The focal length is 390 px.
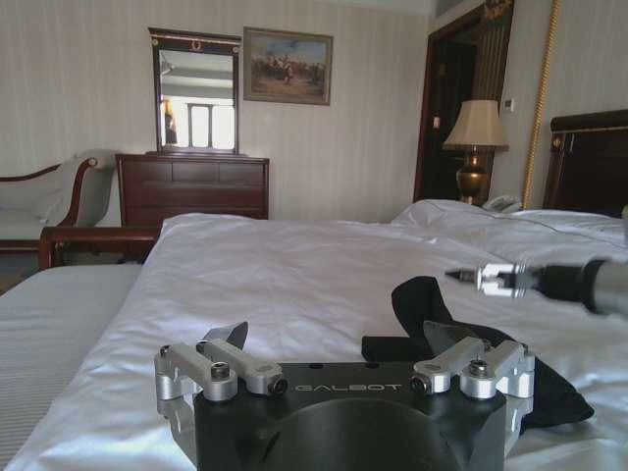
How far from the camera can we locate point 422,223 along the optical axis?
1788 mm

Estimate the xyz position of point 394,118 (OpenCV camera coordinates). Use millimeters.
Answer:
(775, -1206, 3804)

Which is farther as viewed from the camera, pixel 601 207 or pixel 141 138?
pixel 141 138

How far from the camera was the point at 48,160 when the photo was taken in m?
3.16

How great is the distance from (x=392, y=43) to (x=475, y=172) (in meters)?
1.74

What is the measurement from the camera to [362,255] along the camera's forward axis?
1.18 m

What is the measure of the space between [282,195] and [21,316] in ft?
9.03

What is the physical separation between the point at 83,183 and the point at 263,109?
5.289 feet

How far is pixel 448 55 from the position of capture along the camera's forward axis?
3.62 meters

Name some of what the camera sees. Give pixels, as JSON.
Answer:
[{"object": "shirt", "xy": [542, 381]}]

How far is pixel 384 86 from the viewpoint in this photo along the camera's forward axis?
3.71 m

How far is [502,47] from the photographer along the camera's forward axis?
8.807 ft

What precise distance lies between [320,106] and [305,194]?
831 millimetres

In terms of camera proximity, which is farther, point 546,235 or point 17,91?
point 17,91

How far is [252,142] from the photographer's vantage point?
352.7cm

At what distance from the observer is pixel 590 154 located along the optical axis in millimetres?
2031

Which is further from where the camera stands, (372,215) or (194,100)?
(372,215)

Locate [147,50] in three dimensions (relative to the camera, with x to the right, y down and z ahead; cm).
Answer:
(-138.7, -156.9, 317.0)
